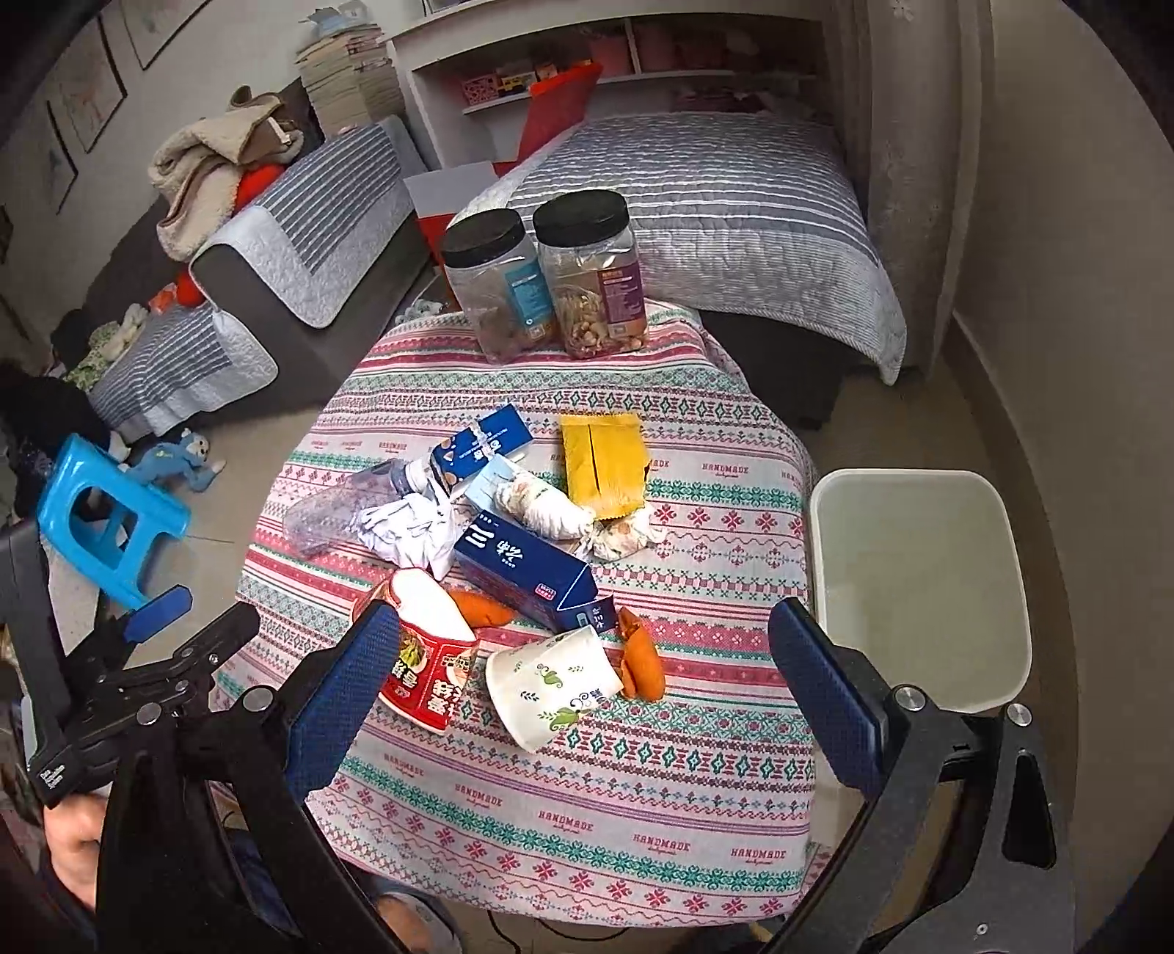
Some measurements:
Would nudging the camera rightward bring the white bin @ 919,584 closer to the middle of the view?
(A) yes (B) no
Answer: (A)
With a gradient filter shading the upper part of the frame, which of the yellow sachet @ 605,448 or the white paper cup receives heavier shading?
(A) the white paper cup (B) the yellow sachet
Answer: (B)
